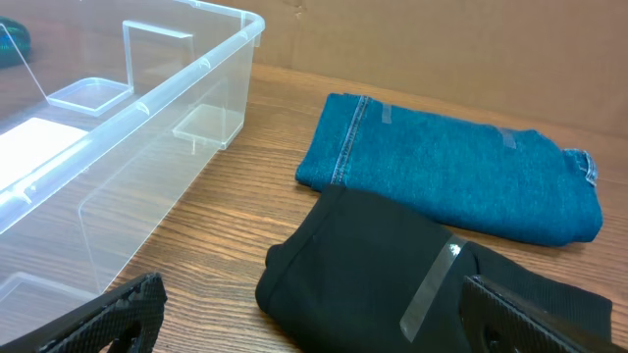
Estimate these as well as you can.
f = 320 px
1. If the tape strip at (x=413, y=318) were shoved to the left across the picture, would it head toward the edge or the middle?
the middle
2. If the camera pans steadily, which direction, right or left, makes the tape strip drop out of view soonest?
left
